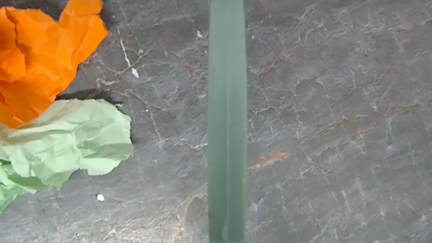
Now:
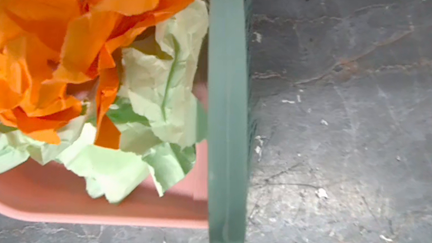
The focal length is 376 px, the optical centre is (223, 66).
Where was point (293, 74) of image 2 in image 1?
out of view
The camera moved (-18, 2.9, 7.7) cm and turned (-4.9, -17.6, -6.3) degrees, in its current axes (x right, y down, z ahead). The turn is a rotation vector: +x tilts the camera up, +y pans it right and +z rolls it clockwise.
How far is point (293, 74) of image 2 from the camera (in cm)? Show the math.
Same point in image 1: out of view, so can't triangulate
Depth ~ 19.4 cm
